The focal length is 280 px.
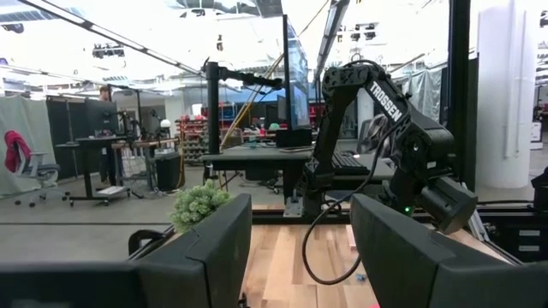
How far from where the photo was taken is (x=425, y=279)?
0.061 m

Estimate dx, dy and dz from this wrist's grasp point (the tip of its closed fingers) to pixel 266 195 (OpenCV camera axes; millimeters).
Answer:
(-138, 483, 3503)

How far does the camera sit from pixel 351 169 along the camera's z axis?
3.633ft

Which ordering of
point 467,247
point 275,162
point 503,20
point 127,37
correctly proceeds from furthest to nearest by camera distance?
point 127,37
point 503,20
point 275,162
point 467,247

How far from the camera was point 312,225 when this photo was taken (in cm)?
69.2

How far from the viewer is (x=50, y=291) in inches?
1.41

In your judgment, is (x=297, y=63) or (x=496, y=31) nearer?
(x=297, y=63)

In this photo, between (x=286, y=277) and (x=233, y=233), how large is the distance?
1.590ft

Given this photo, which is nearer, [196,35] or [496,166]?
[496,166]

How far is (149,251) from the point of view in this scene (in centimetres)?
61.4

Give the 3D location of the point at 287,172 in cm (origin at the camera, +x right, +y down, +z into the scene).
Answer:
(4.2, 6.1, 108.2)

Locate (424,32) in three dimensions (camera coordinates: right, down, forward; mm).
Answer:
(2323, -1950, 4321)

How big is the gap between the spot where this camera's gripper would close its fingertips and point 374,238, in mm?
32

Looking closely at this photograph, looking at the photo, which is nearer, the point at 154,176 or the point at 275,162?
the point at 275,162

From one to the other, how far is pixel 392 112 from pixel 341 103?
154 millimetres

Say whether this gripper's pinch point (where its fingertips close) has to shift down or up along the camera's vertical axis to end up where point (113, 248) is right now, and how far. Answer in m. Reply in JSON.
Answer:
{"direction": "down", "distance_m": 0.783}

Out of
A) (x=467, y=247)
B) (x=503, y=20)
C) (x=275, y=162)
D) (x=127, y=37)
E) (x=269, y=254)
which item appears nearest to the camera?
(x=467, y=247)

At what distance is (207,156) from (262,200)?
2.266 metres

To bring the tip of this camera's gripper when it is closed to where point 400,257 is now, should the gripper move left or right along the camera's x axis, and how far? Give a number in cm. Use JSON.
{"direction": "right", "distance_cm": 2.2}

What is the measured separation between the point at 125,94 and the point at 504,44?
570.3cm

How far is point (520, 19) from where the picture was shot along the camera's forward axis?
10.357 feet

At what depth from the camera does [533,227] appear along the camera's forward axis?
0.720 meters

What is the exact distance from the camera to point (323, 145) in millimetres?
689

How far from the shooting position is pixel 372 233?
3.38 inches

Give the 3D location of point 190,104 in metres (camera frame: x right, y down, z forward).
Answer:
(-1.633, -0.988, 5.258)

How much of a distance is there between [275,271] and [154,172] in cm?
400.2

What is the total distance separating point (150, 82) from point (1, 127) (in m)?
2.241
